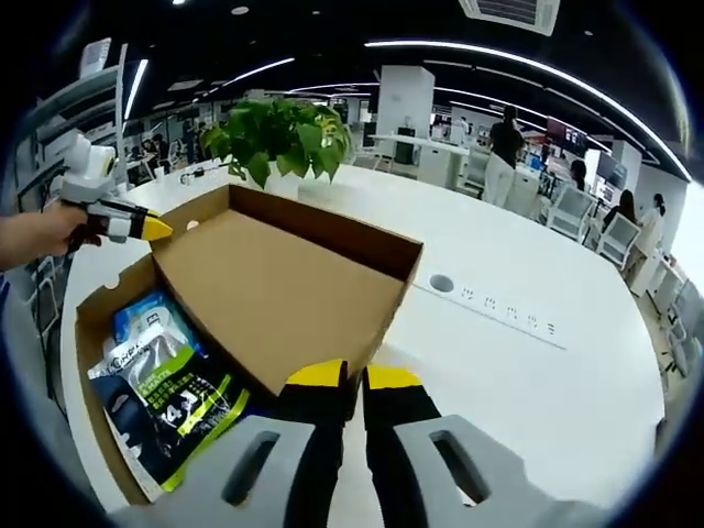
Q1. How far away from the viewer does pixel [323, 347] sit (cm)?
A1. about 15.4 cm

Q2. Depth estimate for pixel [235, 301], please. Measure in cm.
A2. about 18.1 cm

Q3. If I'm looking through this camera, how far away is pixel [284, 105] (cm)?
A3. about 39.9 cm

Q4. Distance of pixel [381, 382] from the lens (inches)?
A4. about 3.4 in

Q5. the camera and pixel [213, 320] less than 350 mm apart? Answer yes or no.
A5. yes

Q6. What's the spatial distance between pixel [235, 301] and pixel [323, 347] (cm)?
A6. about 8.9 cm

